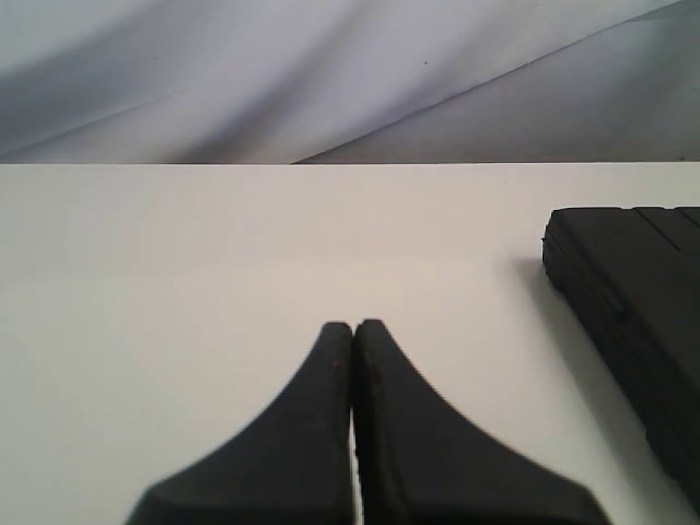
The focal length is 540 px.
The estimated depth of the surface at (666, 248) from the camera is 40.4 cm.
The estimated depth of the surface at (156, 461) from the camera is 31.2 cm.
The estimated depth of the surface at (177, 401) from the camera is 35.0 cm.
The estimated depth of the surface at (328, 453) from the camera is 6.6 cm.
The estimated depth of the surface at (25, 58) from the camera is 81.7 cm.
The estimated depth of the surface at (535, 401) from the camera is 35.3 cm.
